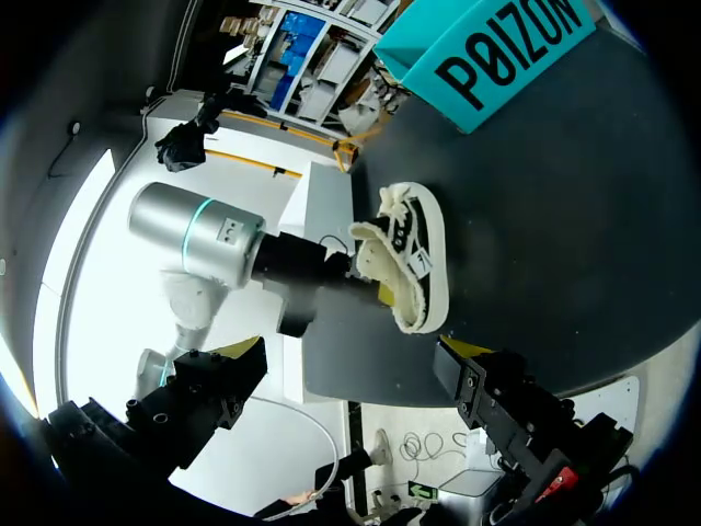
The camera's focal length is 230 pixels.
Query: depth of the surface at x=495, y=87
[inches] Round it. Write numbers in words.
Result: nine inches
Query: How far does the camera sit from the surface at x=331, y=103? [inches] Round it. Write numbers in words.
Result: seventy-seven inches
Query: How much distance lies between the shoe near x=436, y=261 and the surface at x=183, y=102, point to point? [inches] Round it. Write numbers in words.
Result: one hundred twenty inches
Query: Where along the depth axis is the shoe near x=436, y=261, counting from the camera? [inches] Round it. Write numbers in words.
Result: thirteen inches
Query: How far away does the surface at x=183, y=102 sit from the point where this was shot? [inches] Round it. Write numbers in words.
Result: sixty-five inches
Query: The surface at x=333, y=420 vs the surface at x=427, y=124: how much deeper into the scene is the first? [inches] Round it. Write numbers in words.
Result: forty-three inches
Query: What distance separates the surface at x=265, y=277 from the camera? [inches] Round it. Write numbers in words.
Result: ten inches
